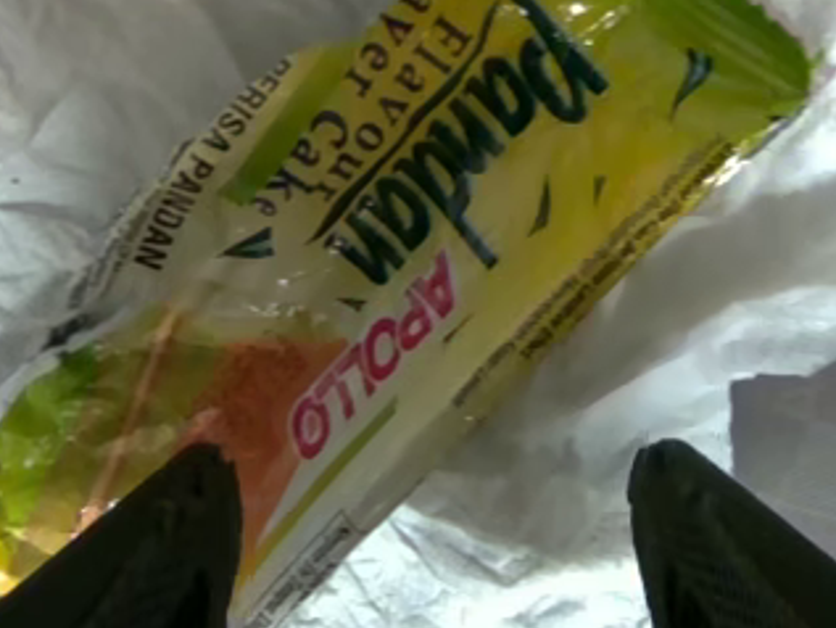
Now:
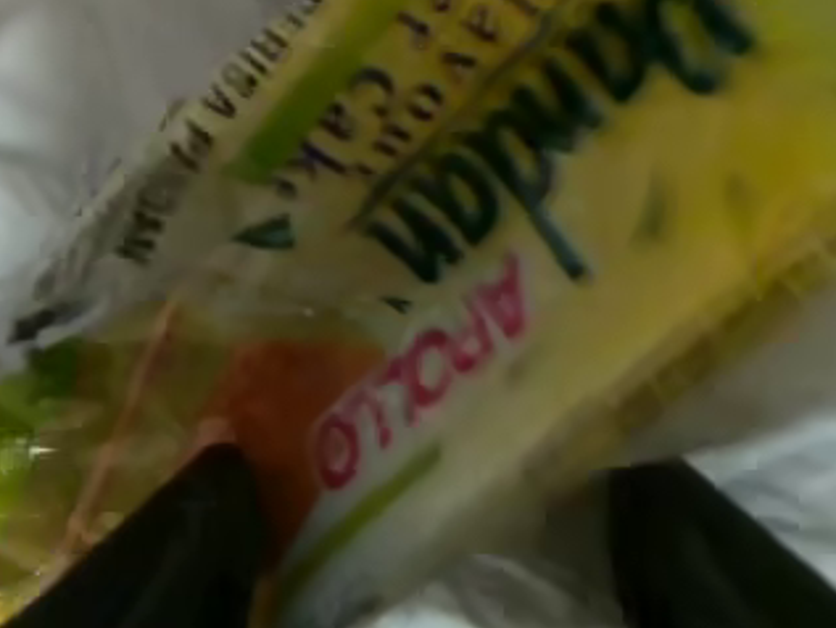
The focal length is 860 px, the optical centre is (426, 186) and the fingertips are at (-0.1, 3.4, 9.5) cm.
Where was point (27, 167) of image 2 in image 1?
[59, 219]
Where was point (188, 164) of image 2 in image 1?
[193, 188]
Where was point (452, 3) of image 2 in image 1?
[387, 64]
